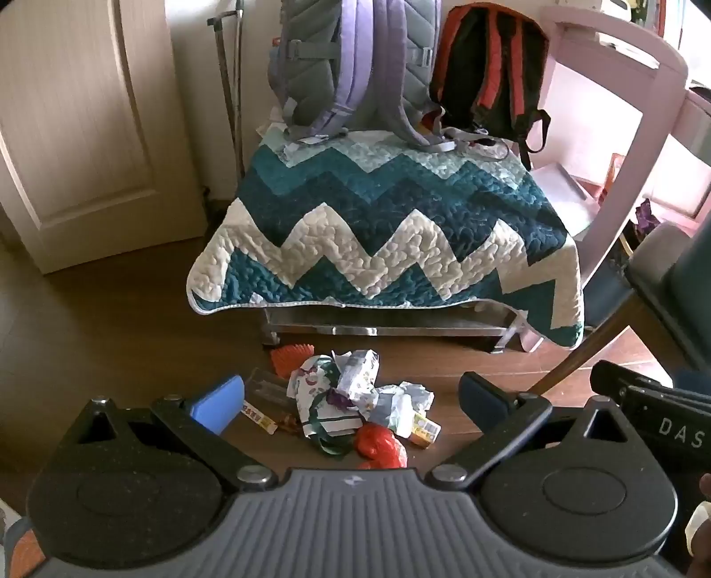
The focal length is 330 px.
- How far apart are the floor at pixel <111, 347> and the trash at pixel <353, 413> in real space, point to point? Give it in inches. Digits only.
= 27.1
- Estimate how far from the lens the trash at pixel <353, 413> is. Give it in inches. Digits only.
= 25.0
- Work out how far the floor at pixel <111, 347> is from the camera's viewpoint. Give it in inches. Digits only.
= 29.5
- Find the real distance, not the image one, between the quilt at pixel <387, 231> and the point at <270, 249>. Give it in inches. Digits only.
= 7.1
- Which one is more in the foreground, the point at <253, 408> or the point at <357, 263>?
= point at <357, 263>
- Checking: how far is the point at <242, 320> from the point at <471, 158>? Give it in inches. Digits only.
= 26.5
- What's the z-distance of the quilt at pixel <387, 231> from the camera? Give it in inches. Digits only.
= 19.2
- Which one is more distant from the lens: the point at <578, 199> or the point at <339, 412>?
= point at <578, 199>
